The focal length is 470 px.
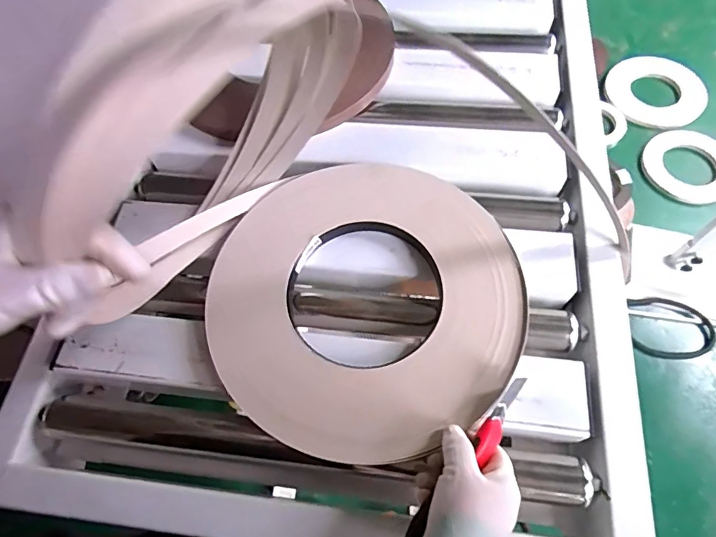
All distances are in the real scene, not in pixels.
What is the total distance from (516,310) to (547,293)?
0.091 meters

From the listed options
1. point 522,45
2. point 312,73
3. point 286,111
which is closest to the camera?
point 312,73

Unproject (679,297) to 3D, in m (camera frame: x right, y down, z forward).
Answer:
(1.006, 0.089, 1.470)

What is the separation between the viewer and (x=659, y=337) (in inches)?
55.82

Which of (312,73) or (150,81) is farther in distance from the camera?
(312,73)

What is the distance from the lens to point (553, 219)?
0.623 metres

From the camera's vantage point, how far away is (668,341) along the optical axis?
1414mm

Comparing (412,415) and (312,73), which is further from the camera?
(312,73)

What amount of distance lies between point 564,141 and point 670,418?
3.618 ft

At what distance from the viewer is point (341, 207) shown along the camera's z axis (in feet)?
1.941

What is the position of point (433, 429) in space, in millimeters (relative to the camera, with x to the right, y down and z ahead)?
(75, 161, 468)

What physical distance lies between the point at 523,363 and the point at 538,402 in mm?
43

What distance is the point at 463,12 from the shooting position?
78.7 cm

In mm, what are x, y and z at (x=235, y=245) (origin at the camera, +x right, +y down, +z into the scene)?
(-152, -29, 583)

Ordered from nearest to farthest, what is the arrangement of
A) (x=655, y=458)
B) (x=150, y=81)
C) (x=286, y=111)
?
1. (x=150, y=81)
2. (x=286, y=111)
3. (x=655, y=458)

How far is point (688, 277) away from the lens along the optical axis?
57.62 inches

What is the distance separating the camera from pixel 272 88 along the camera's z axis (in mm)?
569

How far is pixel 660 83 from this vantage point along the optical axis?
1.811 metres

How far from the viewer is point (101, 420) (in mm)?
536

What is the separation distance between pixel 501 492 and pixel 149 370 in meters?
0.396

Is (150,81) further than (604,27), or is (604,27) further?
(604,27)

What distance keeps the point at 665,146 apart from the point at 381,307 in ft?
5.398

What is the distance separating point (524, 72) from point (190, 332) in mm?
620
